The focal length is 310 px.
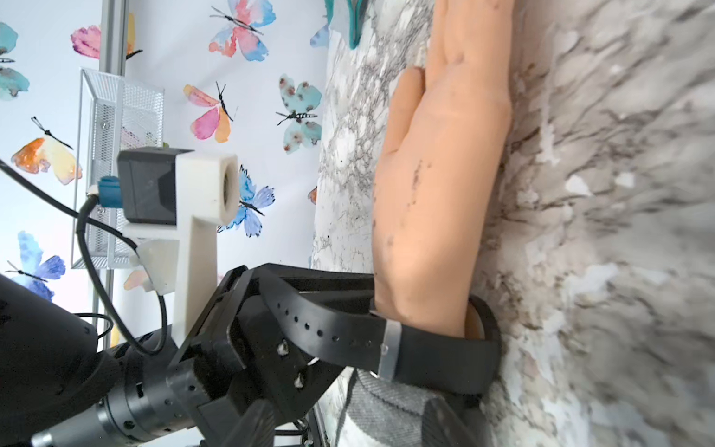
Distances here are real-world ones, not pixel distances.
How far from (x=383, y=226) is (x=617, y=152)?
75 millimetres

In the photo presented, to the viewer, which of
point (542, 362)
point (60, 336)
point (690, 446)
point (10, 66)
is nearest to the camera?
point (690, 446)

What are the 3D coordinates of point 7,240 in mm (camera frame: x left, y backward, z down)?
(658, -542, 30)

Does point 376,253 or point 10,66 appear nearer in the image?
point 376,253

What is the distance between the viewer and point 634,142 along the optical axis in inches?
3.62

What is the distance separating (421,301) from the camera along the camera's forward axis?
117 mm

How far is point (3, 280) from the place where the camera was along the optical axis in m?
0.121

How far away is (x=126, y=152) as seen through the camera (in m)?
0.126

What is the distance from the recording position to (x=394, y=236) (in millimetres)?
121

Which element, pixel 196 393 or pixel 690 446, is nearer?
pixel 690 446

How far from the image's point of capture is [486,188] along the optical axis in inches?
4.58

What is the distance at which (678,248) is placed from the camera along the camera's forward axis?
0.080 m

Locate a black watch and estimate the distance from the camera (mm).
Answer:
(434,356), 113 mm

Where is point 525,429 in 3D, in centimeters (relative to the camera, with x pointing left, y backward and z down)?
(-6.1, -11.4, 7.0)

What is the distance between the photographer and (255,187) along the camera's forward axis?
0.674 m

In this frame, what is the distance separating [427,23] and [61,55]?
0.700 meters

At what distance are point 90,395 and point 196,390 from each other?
0.062 metres

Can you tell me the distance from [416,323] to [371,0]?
355mm
